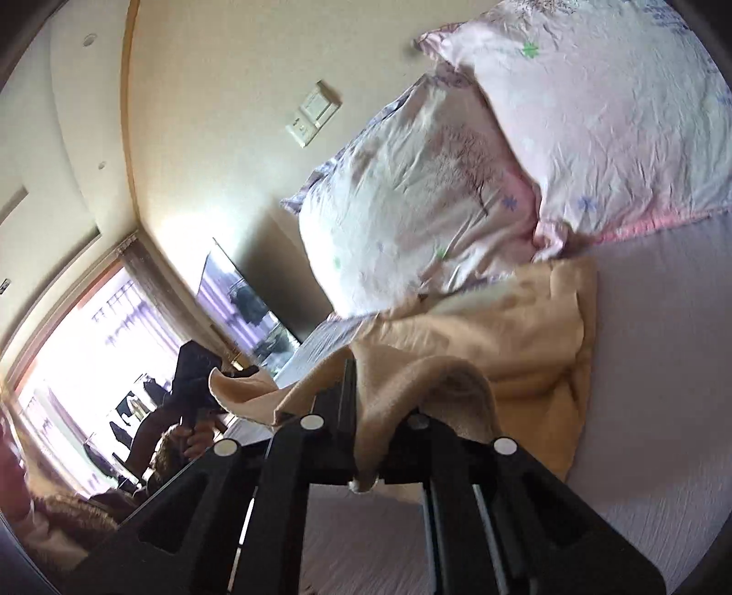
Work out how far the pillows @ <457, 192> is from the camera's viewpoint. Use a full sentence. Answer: The pillows @ <457, 192> has a depth from the camera of 14.6 inches.
